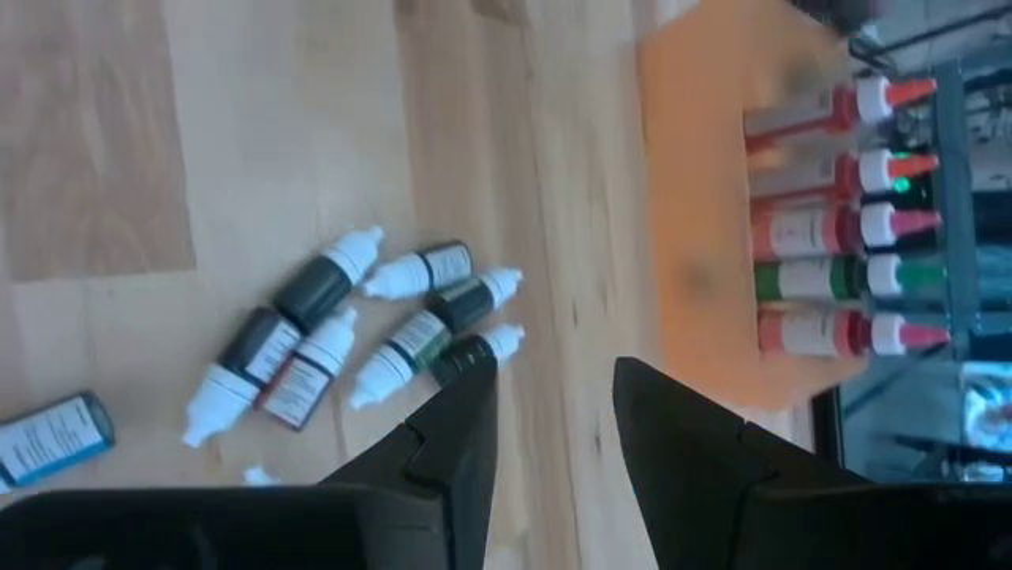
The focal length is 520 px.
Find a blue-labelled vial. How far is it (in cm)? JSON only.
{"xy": [46, 436], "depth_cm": 13.6}
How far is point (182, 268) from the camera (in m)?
0.17
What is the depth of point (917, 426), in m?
3.37
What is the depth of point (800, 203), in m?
0.39
